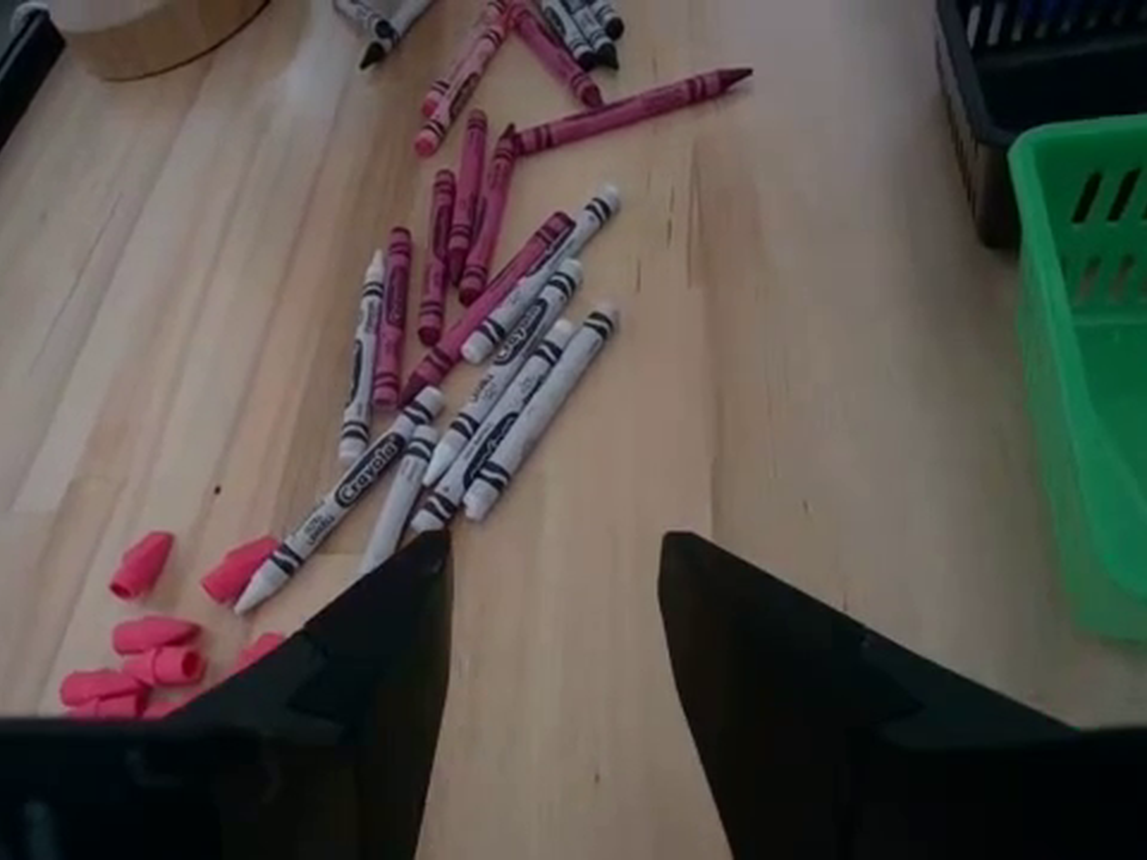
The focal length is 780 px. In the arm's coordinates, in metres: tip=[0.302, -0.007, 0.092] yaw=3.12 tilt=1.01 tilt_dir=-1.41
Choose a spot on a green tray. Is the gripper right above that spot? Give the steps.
Green tray: pixel (1133, 192)
Going straight down, the gripper lands at: (644, 746)
Gap right in the picture ≈ 0.132 m
Gap up in the picture ≈ 0.104 m
Picture right, in the arm's axes = (cos(yaw), sin(yaw)) = (cos(3.12), sin(3.12)) = (-1.000, 0.022)
Picture up, in the arm's axes = (-sin(yaw), cos(yaw)) = (-0.022, -1.000)
Move = gap right × picture right + gap up × picture up = 0.132 × (-1.000, 0.022) + 0.104 × (-0.022, -1.000) = (-0.134, -0.101) m
Goal = tip + move = (0.302, -0.007) + (-0.134, -0.101) = (0.168, -0.108) m
Length of the move = √((-0.134)² + (-0.101)²) = 0.168 m
Lined up (within 0.02 m)? 0.168 ≥ 0.02, so no
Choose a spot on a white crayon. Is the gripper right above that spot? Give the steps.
White crayon: pixel (517, 443)
Going straight down, the gripper lands at: (644, 746)
Gap right in the picture ≈ -0.027 m
Gap up in the picture ≈ 0.086 m
Picture right, in the arm's axes = (cos(yaw), sin(yaw)) = (cos(3.12), sin(3.12)) = (-1.000, 0.022)
Picture up, in the arm's axes = (-sin(yaw), cos(yaw)) = (-0.022, -1.000)
Move = gap right × picture right + gap up × picture up = -0.027 × (-1.000, 0.022) + 0.086 × (-0.022, -1.000) = (0.025, -0.087) m
Goal = tip + move = (0.302, -0.007) + (0.025, -0.087) = (0.327, -0.094) m
Length of the move = √(0.025² + (-0.087)²) = 0.091 m
Lined up (within 0.02 m)? 0.091 ≥ 0.02, so no
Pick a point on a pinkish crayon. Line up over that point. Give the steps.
Pinkish crayon: pixel (703, 87)
Going straight down, the gripper lands at: (644, 746)
Gap right in the picture ≈ 0.051 m
Gap up in the picture ≈ 0.231 m
Picture right, in the arm's axes = (cos(yaw), sin(yaw)) = (cos(3.12), sin(3.12)) = (-1.000, 0.022)
Picture up, in the arm's axes = (-sin(yaw), cos(yaw)) = (-0.022, -1.000)
Move = gap right × picture right + gap up × picture up = 0.051 × (-1.000, 0.022) + 0.231 × (-0.022, -1.000) = (-0.056, -0.230) m
Goal = tip + move = (0.302, -0.007) + (-0.056, -0.230) = (0.246, -0.237) m
Length of the move = √((-0.056)² + (-0.230)²) = 0.237 m
Lined up already (within 0.02 m)? 0.237 ≥ 0.02, so no
